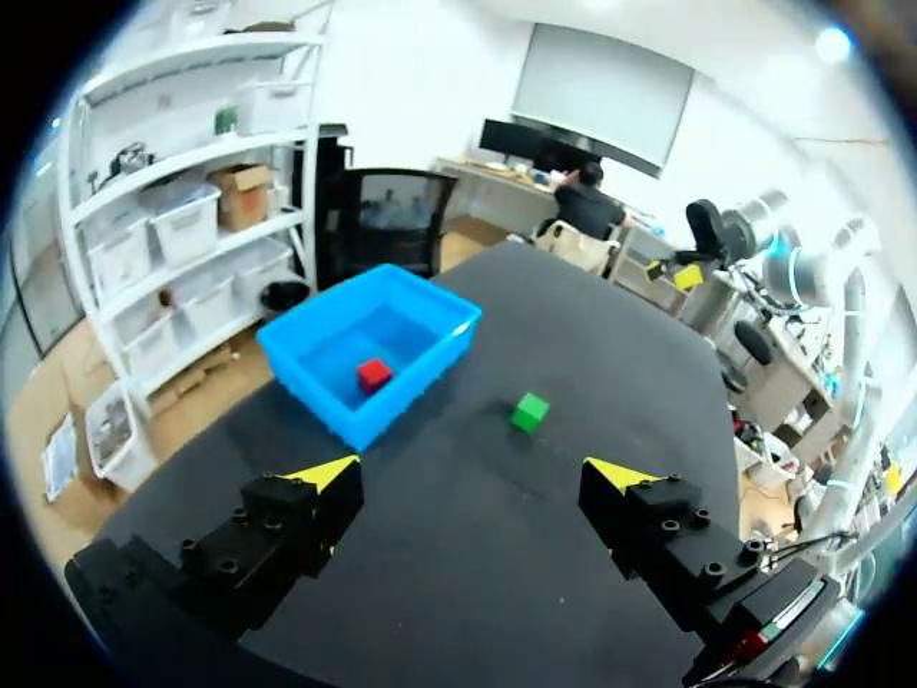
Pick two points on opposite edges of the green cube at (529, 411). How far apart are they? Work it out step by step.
Real size ≈ 4.4 cm
Endpoints: (518, 429), (538, 398)
Apparent size = √((538 - 518)² + (429 - 398)²) = 37 px
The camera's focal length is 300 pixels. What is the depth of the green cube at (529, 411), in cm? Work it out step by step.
Depth = focal length × real size / apparent size = 300 × 4.4 / 37 = 35.7 cm
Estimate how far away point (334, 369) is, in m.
0.347
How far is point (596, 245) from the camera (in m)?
1.718
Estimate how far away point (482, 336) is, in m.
0.468
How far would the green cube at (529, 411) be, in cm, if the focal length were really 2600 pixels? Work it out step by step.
Depth = focal length × real size / apparent size = 2600 × 4.4 / 37 = 309.2 cm
